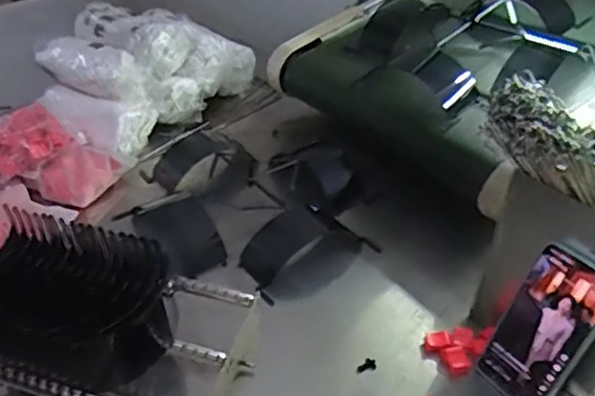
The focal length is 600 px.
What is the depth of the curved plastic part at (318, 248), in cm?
77.6
